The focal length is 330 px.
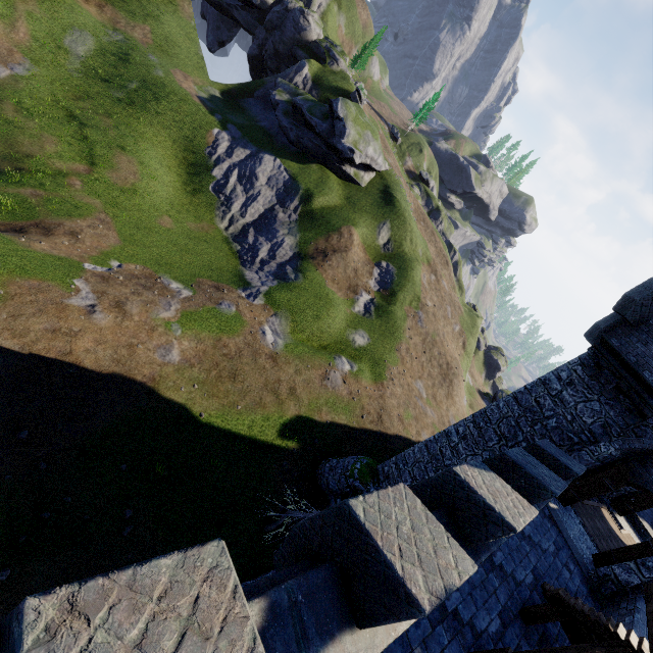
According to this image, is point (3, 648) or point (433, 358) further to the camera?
point (433, 358)

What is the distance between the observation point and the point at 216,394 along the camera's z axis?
19.2 metres

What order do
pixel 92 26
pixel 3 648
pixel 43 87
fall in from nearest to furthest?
pixel 3 648 < pixel 43 87 < pixel 92 26

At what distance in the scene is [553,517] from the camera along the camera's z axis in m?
11.3

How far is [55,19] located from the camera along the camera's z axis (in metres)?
32.4

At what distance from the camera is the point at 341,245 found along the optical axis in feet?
128

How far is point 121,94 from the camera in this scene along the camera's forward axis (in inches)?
1347

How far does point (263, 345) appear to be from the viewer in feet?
78.9

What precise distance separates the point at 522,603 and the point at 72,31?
54.0 metres

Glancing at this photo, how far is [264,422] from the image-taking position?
64.6ft

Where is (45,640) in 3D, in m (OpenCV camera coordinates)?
(-1.63, 1.82, 1.89)

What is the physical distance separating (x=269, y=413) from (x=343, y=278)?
20867 mm

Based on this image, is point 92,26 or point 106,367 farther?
point 92,26

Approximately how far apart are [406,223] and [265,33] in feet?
123

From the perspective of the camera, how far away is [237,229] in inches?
1449

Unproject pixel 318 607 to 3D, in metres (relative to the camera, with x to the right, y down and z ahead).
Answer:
(-0.08, 3.05, 3.54)

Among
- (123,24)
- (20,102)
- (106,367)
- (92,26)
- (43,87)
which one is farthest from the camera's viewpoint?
(123,24)

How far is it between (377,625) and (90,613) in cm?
289

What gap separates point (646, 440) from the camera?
10.6 meters

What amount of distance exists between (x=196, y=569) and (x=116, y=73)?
47.9 meters

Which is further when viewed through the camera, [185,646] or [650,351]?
[650,351]

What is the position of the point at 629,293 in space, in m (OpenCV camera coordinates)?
(11.26, -1.23, 12.15)

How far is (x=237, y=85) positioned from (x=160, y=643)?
58.7 metres
